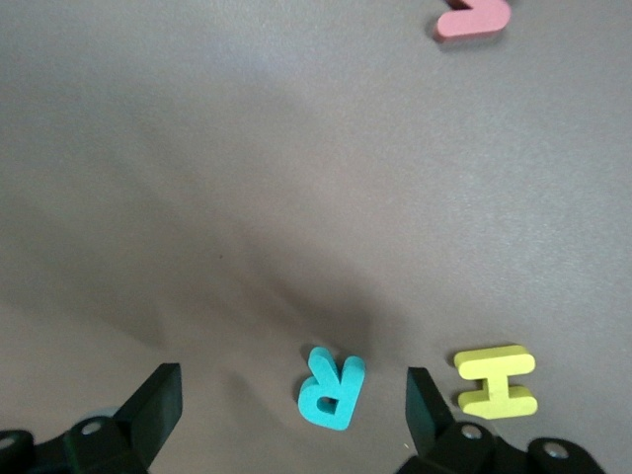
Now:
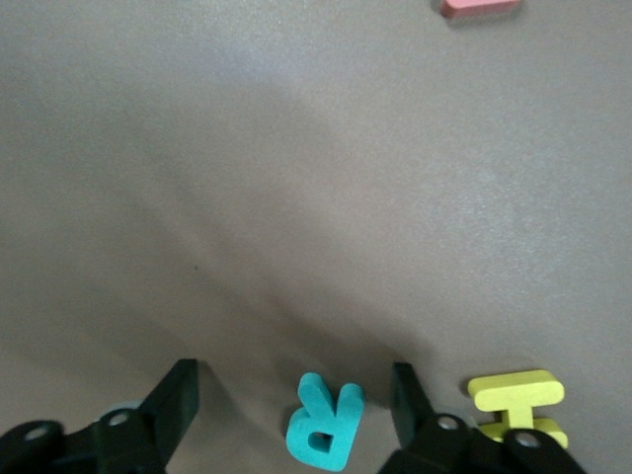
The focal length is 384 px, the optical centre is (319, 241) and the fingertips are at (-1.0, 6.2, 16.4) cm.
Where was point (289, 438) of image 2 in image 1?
[301, 402]
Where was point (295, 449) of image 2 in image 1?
[306, 411]
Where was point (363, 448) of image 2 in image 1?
[364, 411]
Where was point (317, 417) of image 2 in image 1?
[325, 384]
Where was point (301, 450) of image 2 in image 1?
[311, 412]
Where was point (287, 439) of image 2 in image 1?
[299, 403]
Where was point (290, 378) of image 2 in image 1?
[301, 350]
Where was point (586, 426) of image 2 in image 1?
[553, 392]
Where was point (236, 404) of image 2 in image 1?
[248, 370]
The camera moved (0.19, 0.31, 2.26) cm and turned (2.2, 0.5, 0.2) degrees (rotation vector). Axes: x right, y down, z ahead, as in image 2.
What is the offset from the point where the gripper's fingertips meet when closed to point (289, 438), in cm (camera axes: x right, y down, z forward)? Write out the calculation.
Match in image 1: (301, 402)
Lens distortion: small, but the point shifts too little to triangulate reliably
Depth by eye ≈ 14.5 cm
Right of the camera = (x − centre x) × depth ÷ focal length = (289 − 319) × 14.5 ÷ 384 = -1.1 cm
Down from the camera = (y − centre y) × depth ÷ focal length = (438 − 241) × 14.5 ÷ 384 = 7.4 cm
From the fingertips = (right, down, depth) − fingertips = (-1.1, 7.4, 14.5) − (-1.0, 6.2, 16.4) = (-0.1, 1.2, -1.9) cm
Between the fingers? maybe
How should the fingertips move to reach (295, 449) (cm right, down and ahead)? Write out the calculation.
Match in image 1: (306, 411)
Lens distortion: small
Corrected for the turn = (306, 411) rotated by (-2.2, -0.5, -0.2) degrees = (303, 429)
Shift in y = 429 − 449 = -20 px
Pixels from centre = 429 − 241 = 188 px
Depth = (focal length × move down − pixels from centre × move ahead) ÷ shift = (384 × 0.31 − 188 × 2.26) ÷ (-20) = (119.04 − 424.88) ÷ (-20) = -305.84 ÷ (-20) = 15.3 cm
Right of the camera = (x − centre x) × depth ÷ focal length = (295 − 319) × 15.3 ÷ 384 = -1.0 cm
Down from the camera = (y − centre y) × depth ÷ focal length = (449 − 241) × 15.3 ÷ 384 = 8.3 cm
From the fingertips = (right, down, depth) − fingertips = (-1.0, 8.3, 15.3) − (-1.0, 6.2, 16.4) = (0.0, 2.1, -1.1) cm
Between the fingers? no
